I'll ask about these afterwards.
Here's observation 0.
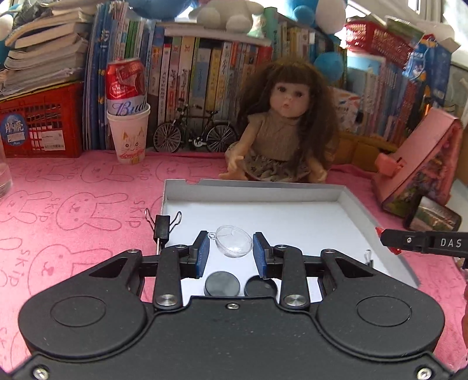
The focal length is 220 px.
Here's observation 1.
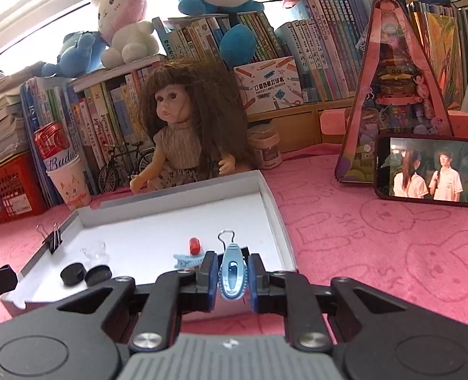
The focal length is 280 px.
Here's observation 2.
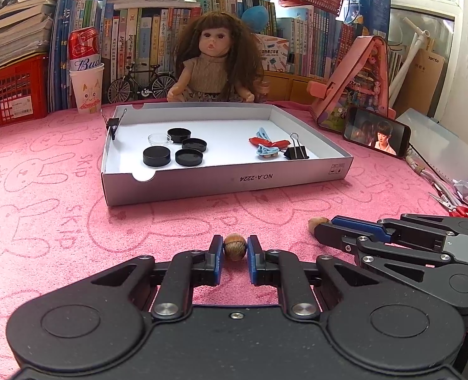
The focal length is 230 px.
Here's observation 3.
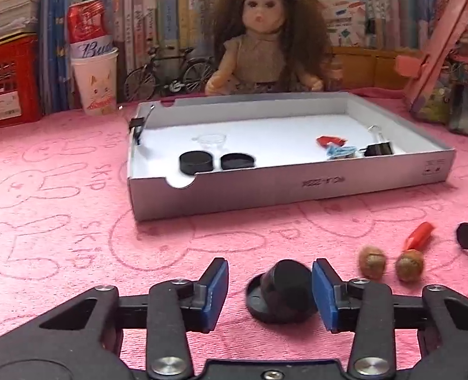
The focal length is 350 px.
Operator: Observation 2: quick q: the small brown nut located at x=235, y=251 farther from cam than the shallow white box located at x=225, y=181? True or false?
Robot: False.
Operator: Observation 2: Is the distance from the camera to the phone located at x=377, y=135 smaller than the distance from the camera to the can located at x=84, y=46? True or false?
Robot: False.
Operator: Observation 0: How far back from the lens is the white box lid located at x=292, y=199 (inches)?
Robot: 13.3
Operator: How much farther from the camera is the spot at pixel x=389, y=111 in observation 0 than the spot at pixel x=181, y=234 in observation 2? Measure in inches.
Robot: 12.2
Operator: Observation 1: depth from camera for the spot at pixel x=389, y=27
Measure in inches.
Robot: 10.3
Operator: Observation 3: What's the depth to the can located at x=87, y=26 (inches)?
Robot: 17.0
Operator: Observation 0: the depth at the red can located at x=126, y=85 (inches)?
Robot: 10.8
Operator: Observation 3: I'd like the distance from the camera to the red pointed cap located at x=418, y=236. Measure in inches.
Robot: 8.4
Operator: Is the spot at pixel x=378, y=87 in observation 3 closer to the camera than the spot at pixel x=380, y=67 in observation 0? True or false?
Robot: False.
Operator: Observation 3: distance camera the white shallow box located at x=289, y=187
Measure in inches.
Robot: 10.3
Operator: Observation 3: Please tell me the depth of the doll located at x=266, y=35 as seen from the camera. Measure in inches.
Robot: 19.3
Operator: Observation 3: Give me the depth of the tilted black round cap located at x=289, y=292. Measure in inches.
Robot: 6.2
